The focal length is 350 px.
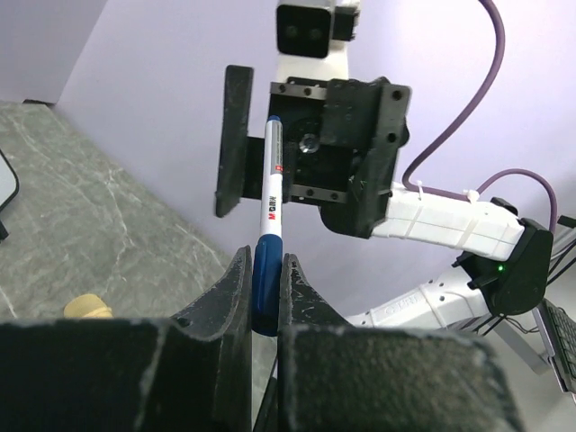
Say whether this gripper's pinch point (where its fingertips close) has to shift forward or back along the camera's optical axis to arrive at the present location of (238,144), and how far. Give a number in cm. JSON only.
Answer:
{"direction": "forward", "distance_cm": 9.8}

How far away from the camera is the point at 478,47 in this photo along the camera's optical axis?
2.070ft

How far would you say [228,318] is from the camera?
0.261ft

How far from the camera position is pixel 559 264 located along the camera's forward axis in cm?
69.0

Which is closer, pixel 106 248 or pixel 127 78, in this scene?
pixel 106 248

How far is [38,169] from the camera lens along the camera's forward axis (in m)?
0.59

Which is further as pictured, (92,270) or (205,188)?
(205,188)

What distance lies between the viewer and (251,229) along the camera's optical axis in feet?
2.65

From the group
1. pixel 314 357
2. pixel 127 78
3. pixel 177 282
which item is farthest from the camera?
pixel 127 78

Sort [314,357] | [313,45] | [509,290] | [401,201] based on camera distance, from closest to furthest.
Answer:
[314,357] < [313,45] < [401,201] < [509,290]

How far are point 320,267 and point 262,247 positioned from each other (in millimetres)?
682

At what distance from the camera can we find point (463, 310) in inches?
17.34

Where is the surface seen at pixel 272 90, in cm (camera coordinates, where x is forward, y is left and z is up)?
(28.2, 1.2, 10.2)

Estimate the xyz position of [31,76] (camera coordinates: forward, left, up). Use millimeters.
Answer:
(710, 520, 290)

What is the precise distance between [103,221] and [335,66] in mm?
491

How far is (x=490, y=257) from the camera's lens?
1.372ft

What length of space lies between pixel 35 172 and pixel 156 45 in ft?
1.16

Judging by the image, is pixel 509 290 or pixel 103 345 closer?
pixel 103 345

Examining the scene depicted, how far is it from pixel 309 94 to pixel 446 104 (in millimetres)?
493

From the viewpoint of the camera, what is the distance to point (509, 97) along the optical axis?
64.6 cm

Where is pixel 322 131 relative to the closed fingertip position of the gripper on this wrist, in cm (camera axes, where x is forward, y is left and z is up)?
(13.0, -3.4, 8.6)

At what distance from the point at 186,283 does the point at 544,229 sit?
0.53 meters

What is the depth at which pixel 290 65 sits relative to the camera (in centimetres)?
29.2

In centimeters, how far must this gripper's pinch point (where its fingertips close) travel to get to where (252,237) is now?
66.5

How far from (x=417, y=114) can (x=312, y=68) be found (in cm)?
46.1

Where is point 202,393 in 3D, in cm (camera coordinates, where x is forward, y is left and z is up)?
(4.8, 1.2, -2.4)

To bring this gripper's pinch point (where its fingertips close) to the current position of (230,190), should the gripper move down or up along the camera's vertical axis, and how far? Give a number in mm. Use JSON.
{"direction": "up", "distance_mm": 37}
